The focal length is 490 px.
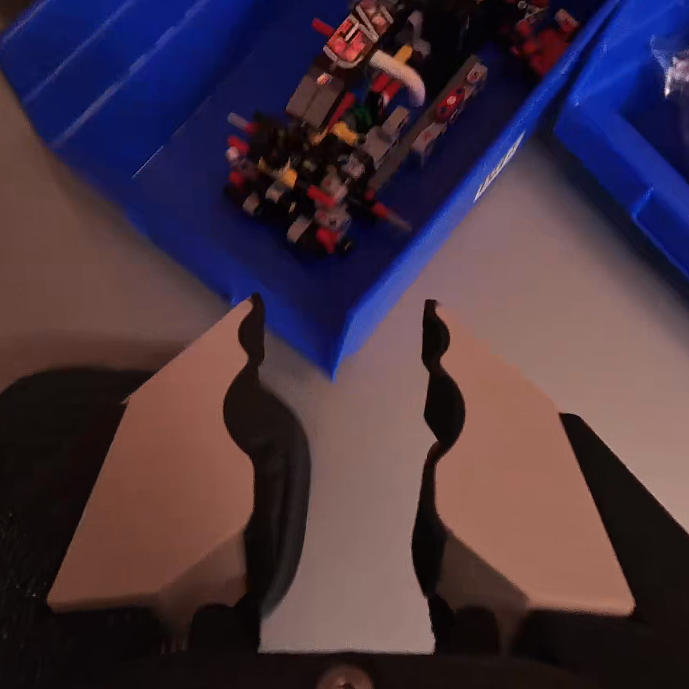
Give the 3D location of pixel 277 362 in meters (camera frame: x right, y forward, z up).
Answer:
(-0.038, 0.284, -0.011)

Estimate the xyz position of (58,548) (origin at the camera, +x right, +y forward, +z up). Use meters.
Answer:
(-0.039, 0.068, -0.028)

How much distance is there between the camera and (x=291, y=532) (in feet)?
0.81

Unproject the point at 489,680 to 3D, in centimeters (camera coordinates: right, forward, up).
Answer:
(1.5, 5.0, -3.4)

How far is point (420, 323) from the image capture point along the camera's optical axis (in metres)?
0.28

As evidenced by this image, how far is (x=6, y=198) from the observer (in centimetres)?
32.6

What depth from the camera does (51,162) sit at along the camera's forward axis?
0.33 m

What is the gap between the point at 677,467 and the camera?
0.25 m

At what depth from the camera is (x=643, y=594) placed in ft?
0.20

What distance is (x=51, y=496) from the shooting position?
7.5cm

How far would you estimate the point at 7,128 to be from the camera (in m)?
0.34

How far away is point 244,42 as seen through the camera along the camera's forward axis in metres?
0.33
